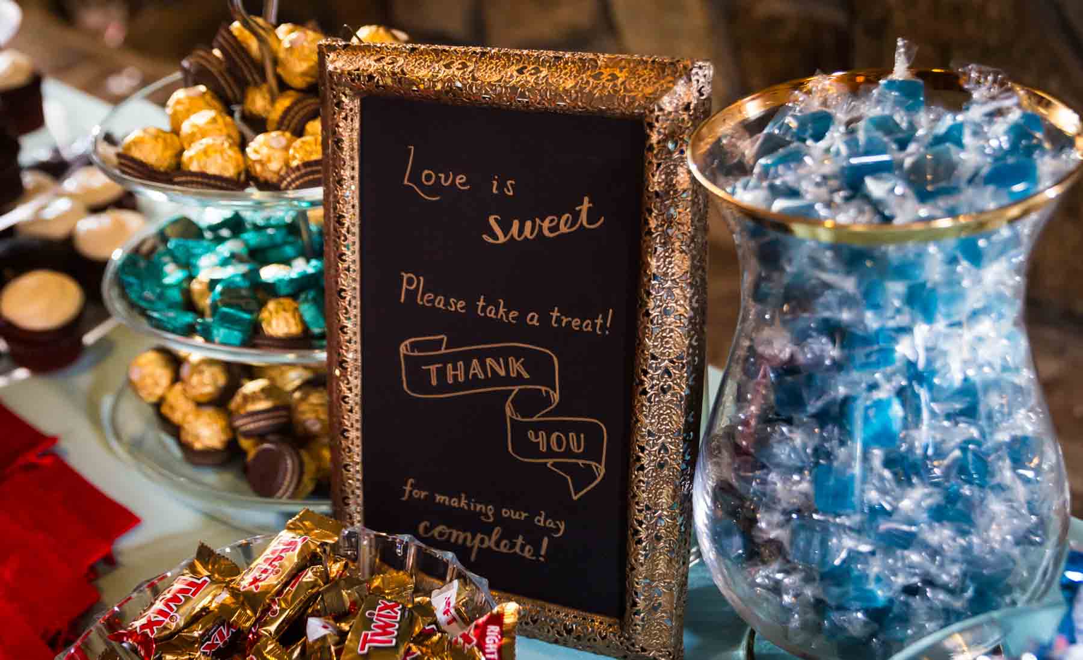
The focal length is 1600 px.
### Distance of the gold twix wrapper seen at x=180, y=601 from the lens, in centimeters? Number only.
69.3

